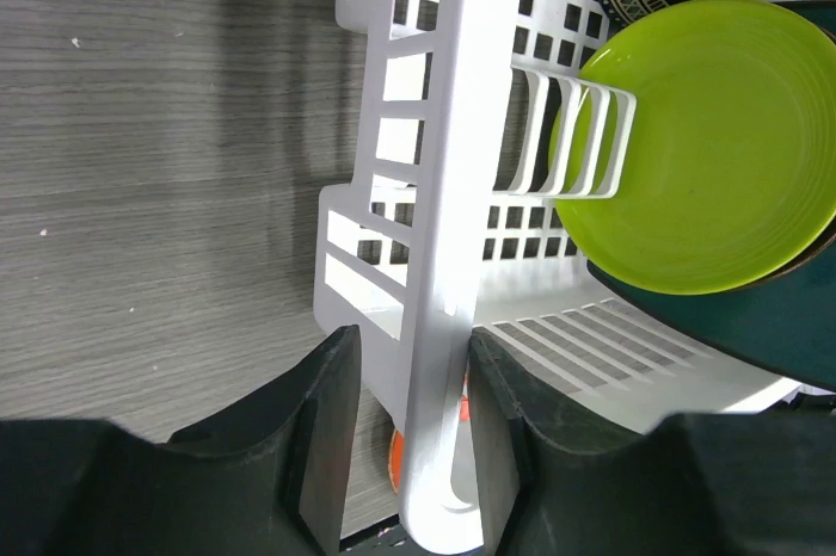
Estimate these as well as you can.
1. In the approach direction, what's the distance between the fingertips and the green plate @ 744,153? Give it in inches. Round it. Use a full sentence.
The gripper's remaining advance to be level with the green plate @ 744,153 is 5 in.
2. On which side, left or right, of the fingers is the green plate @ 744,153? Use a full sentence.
The lateral correction needed for the green plate @ 744,153 is to the right.
